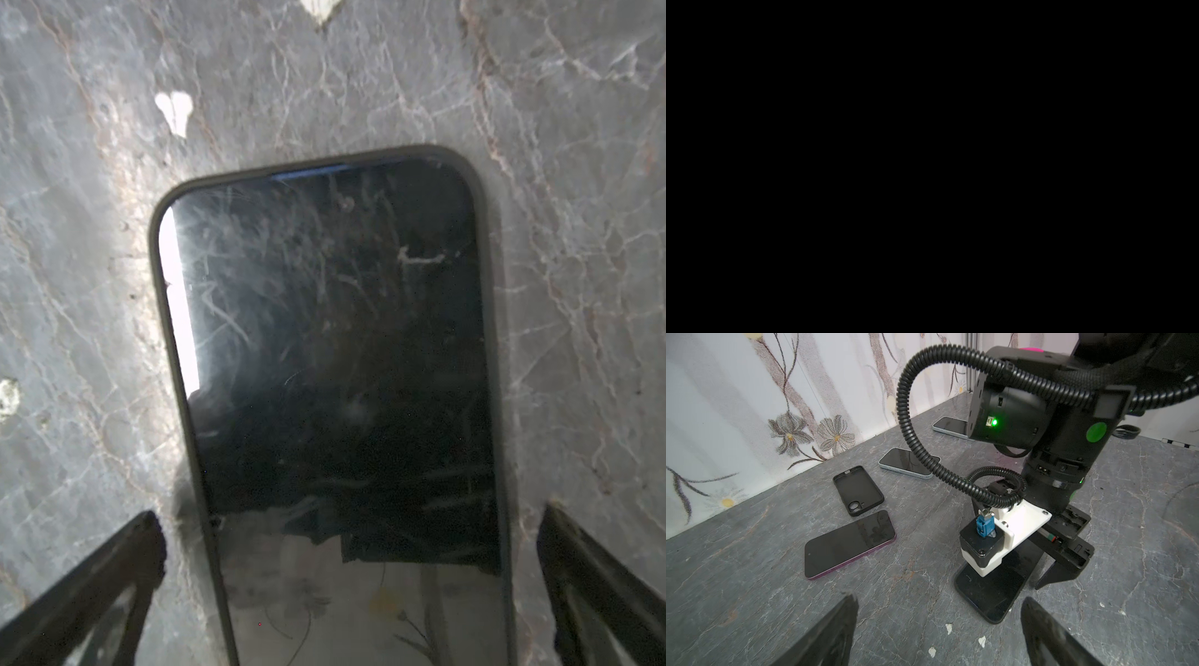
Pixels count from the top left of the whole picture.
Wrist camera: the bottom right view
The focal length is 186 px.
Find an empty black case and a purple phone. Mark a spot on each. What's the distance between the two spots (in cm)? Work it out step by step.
Empty black case: pixel (858, 490), depth ≈ 41.4 cm
Purple phone: pixel (849, 545), depth ≈ 31.5 cm
Offset in the image plane ≈ 9.5 cm
Depth offset = 41.4 - 31.5 = 9.9 cm
Distance = √(offset in the image plane² + depth offset²) = √(9.5² + 9.9²) = 13.7 cm
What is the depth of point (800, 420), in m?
0.477
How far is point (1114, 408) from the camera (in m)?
0.125
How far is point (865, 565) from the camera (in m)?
0.299
